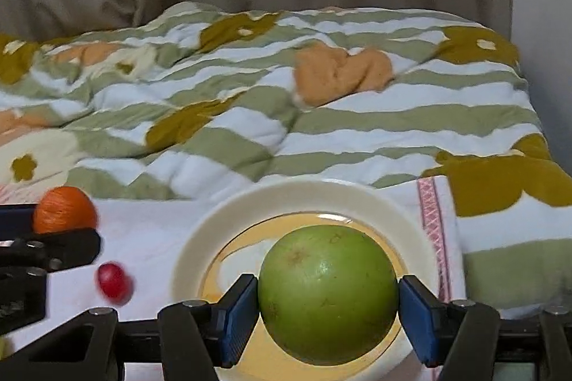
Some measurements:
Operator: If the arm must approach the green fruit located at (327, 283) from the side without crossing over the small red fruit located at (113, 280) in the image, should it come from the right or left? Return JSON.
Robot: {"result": "right"}
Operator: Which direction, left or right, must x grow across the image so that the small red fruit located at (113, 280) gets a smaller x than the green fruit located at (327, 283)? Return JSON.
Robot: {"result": "right"}
